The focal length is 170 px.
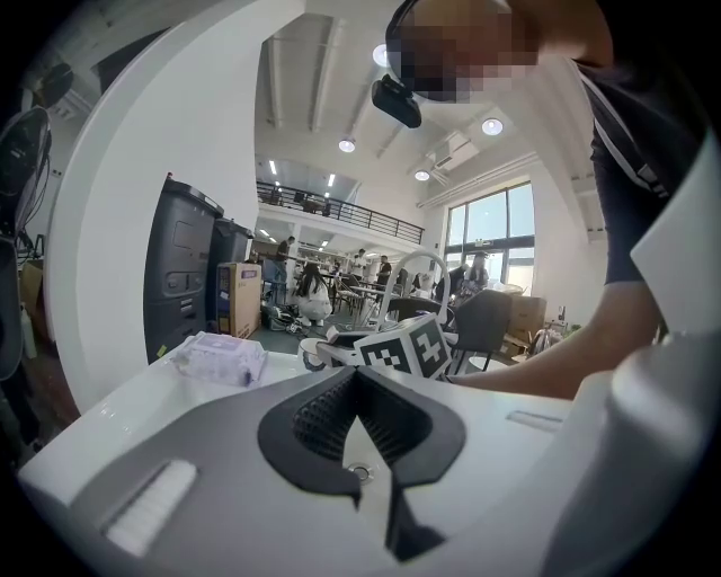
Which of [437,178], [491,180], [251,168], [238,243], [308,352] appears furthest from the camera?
[437,178]

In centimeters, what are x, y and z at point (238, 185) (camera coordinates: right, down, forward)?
(-178.6, -148.1, 199.0)

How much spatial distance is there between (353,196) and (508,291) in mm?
6440

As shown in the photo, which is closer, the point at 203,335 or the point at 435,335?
the point at 435,335

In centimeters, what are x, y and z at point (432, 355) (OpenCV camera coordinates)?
(7.7, 7.4, 16.3)

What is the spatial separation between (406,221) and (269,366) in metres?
7.562

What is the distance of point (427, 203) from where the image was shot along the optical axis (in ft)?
21.598

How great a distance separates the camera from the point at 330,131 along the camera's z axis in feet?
17.283

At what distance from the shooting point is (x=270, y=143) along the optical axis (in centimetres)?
493.7

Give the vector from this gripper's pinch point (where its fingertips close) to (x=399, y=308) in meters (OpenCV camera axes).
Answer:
(0.260, 0.100, 0.990)

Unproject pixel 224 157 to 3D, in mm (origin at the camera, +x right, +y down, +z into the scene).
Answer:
(-1516, -1450, 1340)

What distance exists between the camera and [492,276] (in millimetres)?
4493

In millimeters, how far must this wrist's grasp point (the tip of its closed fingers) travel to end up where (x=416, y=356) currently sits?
67

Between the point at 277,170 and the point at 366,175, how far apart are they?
380.1 cm

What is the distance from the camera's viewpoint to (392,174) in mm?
6354

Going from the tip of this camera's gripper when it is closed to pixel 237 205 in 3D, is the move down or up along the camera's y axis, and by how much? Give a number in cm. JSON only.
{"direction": "up", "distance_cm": 128.1}

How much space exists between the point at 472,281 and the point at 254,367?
3198 mm

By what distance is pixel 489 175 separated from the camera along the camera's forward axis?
3859 mm

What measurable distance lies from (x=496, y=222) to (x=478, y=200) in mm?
1320

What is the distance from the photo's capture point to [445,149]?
394.3 cm

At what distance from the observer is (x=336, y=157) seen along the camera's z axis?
5710 mm

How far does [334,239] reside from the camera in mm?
6643

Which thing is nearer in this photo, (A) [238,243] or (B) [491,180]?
(A) [238,243]

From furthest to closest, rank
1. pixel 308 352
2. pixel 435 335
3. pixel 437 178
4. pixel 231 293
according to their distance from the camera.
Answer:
pixel 437 178 → pixel 231 293 → pixel 308 352 → pixel 435 335

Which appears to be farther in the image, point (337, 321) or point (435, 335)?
point (337, 321)

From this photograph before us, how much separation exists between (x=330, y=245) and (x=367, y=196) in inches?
98.30

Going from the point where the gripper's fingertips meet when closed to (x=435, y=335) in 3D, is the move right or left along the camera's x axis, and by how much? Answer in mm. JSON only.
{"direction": "right", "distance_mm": 77}
